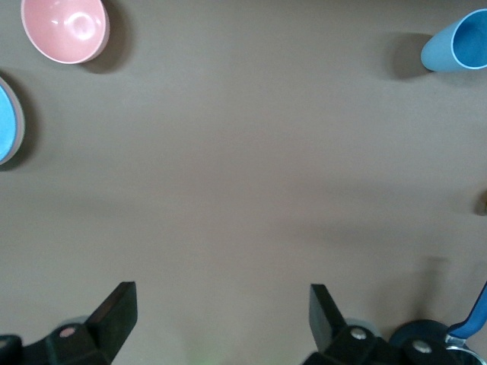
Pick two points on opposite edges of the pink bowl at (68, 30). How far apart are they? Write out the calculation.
True size ≈ 13.4 cm
Edges: (26, 31), (109, 31)
Apparent size = 109 - 26 = 83 px
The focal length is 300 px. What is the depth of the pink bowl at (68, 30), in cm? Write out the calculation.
Distance = focal length · true size / apparent size = 300 · 13.4 / 83 = 48.4 cm
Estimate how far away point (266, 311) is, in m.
0.64
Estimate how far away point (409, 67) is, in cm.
51.4
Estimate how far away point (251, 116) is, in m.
0.54
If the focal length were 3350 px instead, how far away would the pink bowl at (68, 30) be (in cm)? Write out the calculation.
Distance = focal length · true size / apparent size = 3350 · 13.4 / 83 = 540.8 cm
